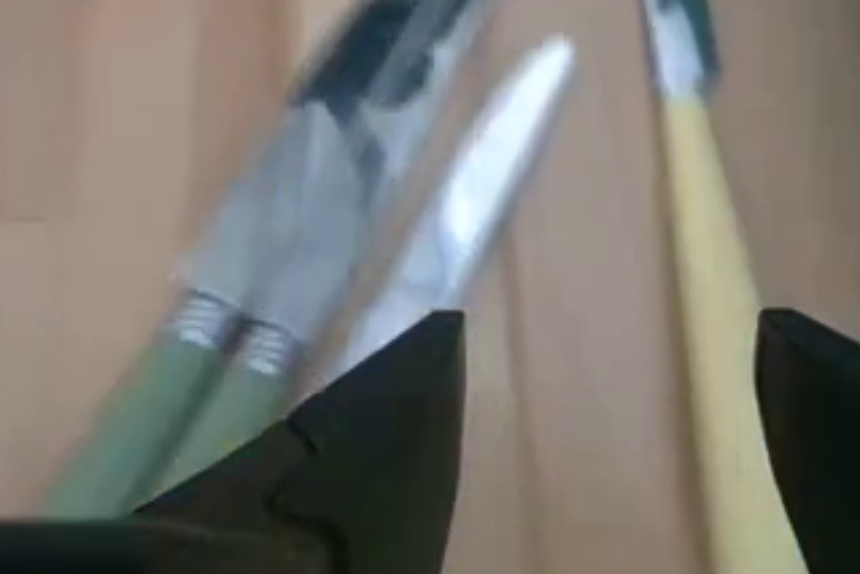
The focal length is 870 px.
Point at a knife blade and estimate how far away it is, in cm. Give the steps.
Position in the image: (462, 214)
Endpoints: (427, 204), (490, 241)
Span in pixels = sqrt((490 - 427)^2 + (241 - 204)^2) = 73 px
True span ≈ 1.6 cm
Depth = focal length * true span / span in pixels = 870 * 1.6 / 73 = 19.1 cm
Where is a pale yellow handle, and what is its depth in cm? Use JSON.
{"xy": [756, 556], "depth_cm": 16.3}
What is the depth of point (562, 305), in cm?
18.5
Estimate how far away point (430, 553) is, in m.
0.085
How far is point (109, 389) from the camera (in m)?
0.170
